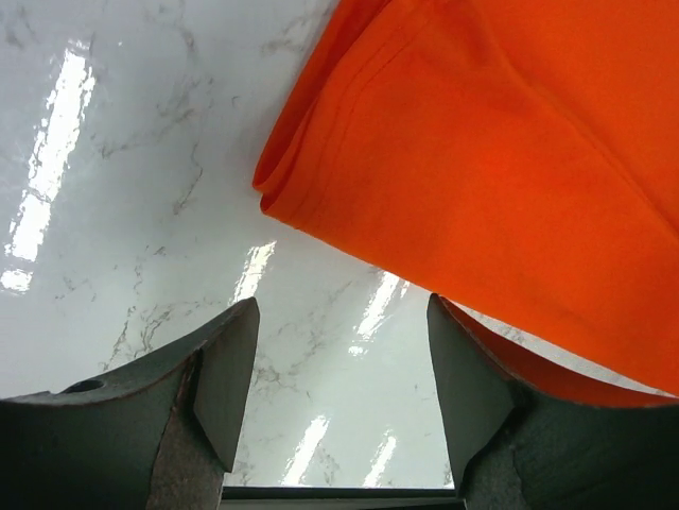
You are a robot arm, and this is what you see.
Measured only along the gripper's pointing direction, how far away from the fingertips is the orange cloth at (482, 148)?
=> 9.5 centimetres
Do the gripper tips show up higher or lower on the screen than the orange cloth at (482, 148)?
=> lower
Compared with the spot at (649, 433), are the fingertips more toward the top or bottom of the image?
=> top
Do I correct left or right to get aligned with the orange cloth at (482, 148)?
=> right
